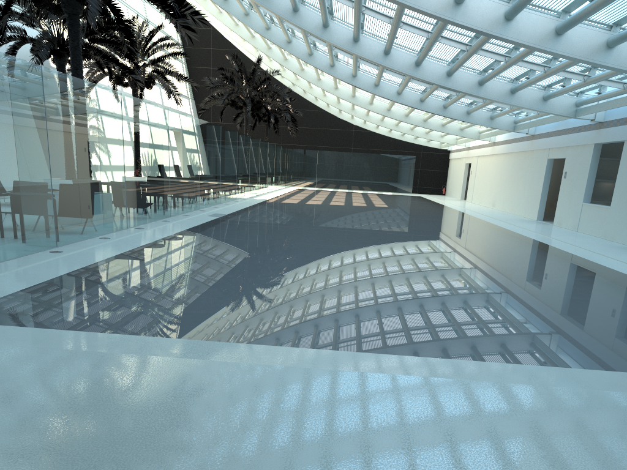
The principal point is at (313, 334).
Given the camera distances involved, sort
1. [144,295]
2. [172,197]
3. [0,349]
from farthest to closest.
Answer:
[172,197], [144,295], [0,349]

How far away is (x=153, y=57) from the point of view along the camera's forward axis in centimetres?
3190

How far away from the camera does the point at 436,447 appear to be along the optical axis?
9.85ft

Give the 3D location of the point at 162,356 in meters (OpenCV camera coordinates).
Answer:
(-1.18, 0.17, 4.18)

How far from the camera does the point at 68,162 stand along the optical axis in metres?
8.73

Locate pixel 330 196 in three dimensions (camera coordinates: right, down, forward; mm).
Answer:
(972, -7668, 29746)

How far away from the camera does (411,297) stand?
6807mm

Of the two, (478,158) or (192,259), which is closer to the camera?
(192,259)

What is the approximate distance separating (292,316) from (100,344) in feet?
6.54

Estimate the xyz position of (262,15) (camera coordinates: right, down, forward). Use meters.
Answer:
(-1.83, -11.40, 19.08)

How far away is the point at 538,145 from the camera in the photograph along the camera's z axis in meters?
20.8

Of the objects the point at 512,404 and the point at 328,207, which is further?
the point at 328,207

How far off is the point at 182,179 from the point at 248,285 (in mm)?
9045

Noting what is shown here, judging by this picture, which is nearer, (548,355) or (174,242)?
(548,355)

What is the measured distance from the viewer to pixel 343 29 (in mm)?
15295

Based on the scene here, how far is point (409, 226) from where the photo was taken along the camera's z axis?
1572 centimetres

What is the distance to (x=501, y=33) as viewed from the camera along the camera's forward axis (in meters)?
9.74

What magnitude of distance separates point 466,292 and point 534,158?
16.8 metres

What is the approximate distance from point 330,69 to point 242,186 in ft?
19.4

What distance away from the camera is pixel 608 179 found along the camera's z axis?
17753 mm

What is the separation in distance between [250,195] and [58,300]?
2035cm

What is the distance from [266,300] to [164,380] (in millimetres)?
2673

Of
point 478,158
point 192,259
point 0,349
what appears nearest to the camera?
point 0,349
